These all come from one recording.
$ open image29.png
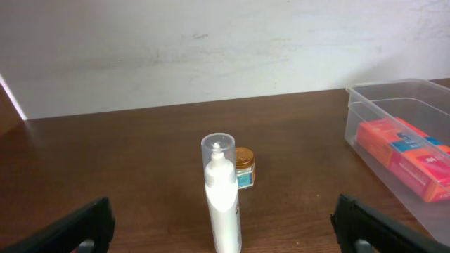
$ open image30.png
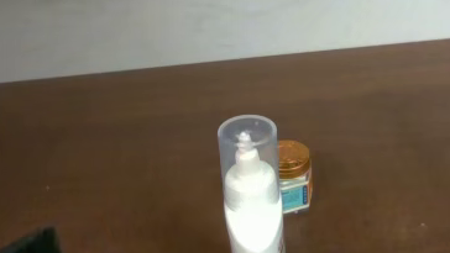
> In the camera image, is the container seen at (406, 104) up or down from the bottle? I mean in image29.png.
Up
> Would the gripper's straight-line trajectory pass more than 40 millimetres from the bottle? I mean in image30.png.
Nope
